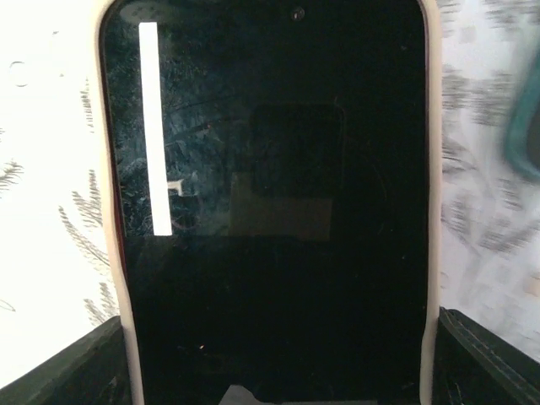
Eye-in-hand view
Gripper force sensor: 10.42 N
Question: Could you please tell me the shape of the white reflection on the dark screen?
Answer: It is a long, narrow strip.

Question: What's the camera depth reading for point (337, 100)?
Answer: 7.6 cm

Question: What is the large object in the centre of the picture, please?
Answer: A phone with a dark screen

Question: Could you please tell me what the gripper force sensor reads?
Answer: The gripper force sensor reads 10.42 N.

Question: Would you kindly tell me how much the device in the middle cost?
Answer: I'm afraid I can't tell its price from a photo.

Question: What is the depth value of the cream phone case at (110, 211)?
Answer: 8.0 cm

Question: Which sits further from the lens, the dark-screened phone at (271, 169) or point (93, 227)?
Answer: point (93, 227)

